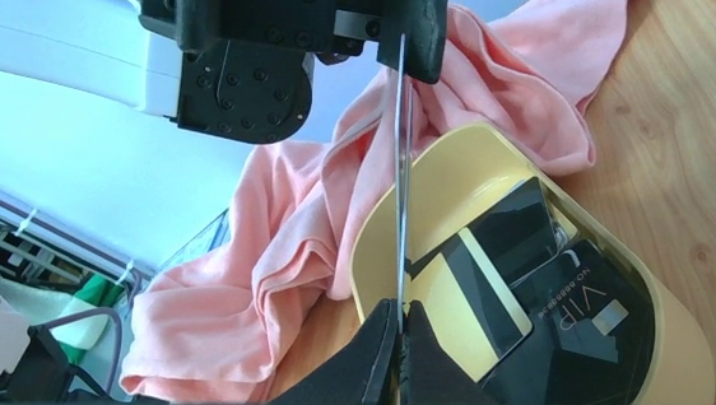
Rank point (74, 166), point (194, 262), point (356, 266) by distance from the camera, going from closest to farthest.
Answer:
point (356, 266) < point (194, 262) < point (74, 166)

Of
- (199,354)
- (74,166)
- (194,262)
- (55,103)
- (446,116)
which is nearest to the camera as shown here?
(446,116)

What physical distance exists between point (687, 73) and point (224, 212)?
0.60m

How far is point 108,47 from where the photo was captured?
0.901ft

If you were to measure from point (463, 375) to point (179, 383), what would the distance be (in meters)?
0.30

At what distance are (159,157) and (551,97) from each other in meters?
0.54

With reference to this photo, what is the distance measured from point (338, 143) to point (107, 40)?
120mm

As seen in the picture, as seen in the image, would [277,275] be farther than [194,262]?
No

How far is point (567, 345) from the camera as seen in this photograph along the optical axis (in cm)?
17.4

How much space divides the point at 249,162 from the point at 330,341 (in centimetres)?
17.1

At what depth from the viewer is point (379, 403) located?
0.249 ft

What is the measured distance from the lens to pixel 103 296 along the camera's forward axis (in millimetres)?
977

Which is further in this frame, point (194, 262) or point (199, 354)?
point (194, 262)

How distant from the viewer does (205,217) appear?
749 millimetres

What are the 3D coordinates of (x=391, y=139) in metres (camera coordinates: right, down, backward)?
(0.020, -0.035, -0.309)

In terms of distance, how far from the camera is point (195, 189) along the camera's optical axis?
2.339 feet

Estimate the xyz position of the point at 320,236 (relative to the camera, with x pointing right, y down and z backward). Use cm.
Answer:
(-2.1, 2.0, -32.4)

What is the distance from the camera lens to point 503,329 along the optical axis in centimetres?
20.3

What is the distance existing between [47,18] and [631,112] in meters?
0.27

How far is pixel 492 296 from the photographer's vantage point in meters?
0.22

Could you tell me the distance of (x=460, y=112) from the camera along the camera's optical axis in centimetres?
29.8

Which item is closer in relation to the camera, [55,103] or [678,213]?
[678,213]

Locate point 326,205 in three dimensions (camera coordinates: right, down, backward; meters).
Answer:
(-0.017, 0.002, -0.331)
